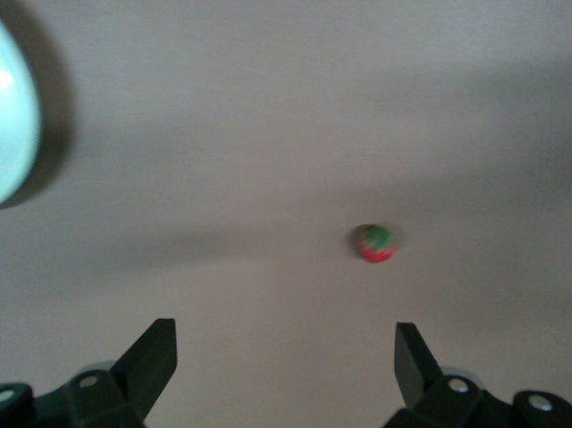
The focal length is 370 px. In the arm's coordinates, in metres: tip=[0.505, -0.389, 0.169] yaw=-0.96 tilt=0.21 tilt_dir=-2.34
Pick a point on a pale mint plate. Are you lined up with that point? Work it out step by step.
Pale mint plate: pixel (20, 107)
Where the gripper would land: (289, 213)
Error right in the picture: about -0.203 m
Error up in the picture: about 0.099 m
Picture right, in the arm's axes = (cos(yaw), sin(yaw)) = (cos(-0.96), sin(-0.96)) = (0.574, -0.819)
Picture up, in the arm's axes = (-sin(yaw), cos(yaw)) = (0.819, 0.574)
Move = error right * picture right + error up * picture up = -0.203 * (0.574, -0.819) + 0.099 * (0.819, 0.574) = (-0.035, 0.223) m
New position = tip + move = (0.505, -0.389) + (-0.035, 0.223) = (0.470, -0.166) m
Distance to move = sqrt((-0.035)^2 + 0.223^2) = 0.226 m
Lined up (within 0.02 m)? 0.226 >= 0.02, so no
